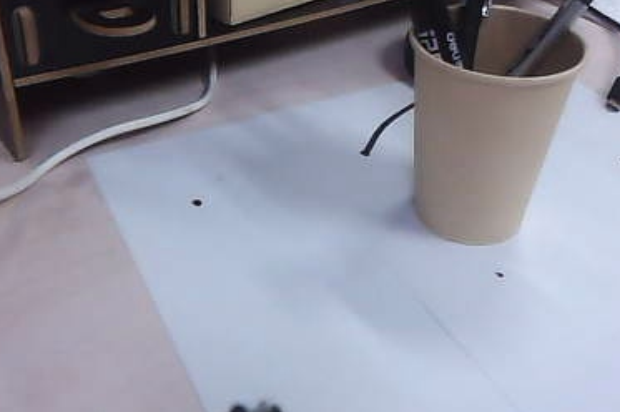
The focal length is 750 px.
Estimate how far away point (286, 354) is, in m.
0.290
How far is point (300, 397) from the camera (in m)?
0.273
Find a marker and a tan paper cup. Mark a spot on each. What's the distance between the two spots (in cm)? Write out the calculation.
Marker: at (431, 27), depth ≈ 31.9 cm
Tan paper cup: at (482, 120), depth ≈ 31.1 cm
Difference in the image plane ≈ 4.4 cm
Depth difference = 31.9 − 31.1 = 0.8 cm
Straight-line distance = √(difference in the image plane² + depth difference²) = √(4.4² + 0.8²) = 4.5 cm
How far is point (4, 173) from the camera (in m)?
0.379
